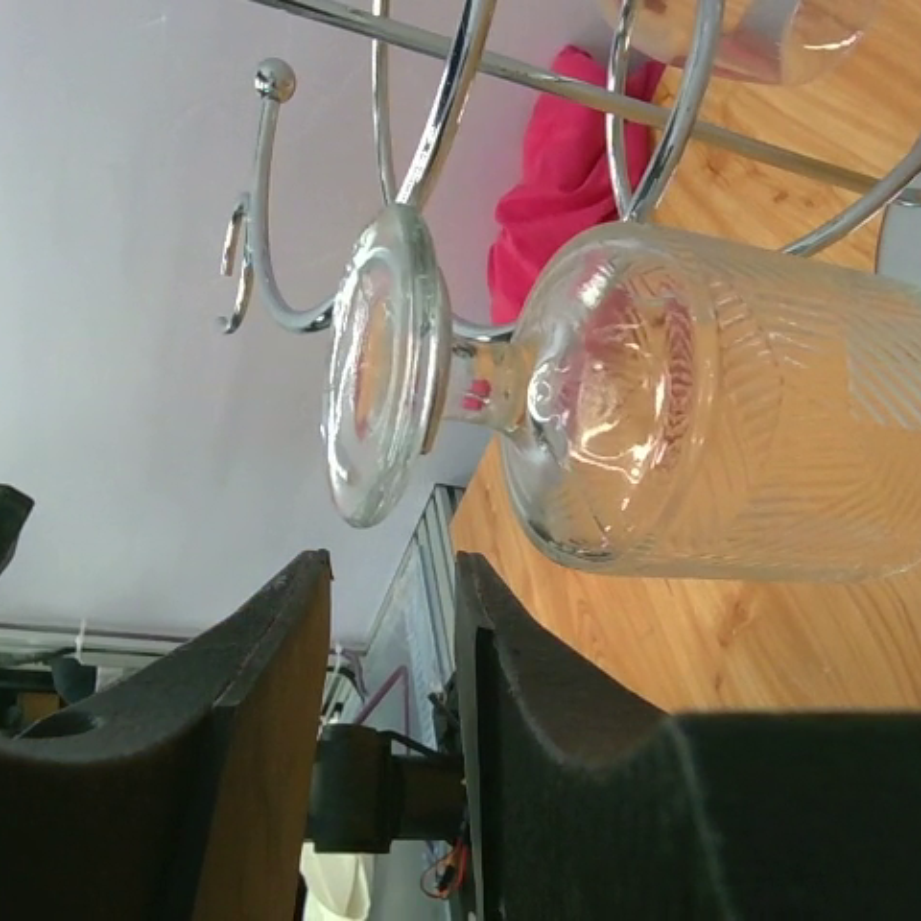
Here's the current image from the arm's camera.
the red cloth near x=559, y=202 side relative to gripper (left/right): Right.
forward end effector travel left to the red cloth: 40 centimeters.
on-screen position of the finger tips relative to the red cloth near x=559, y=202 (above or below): Below.
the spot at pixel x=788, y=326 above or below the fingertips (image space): Above.
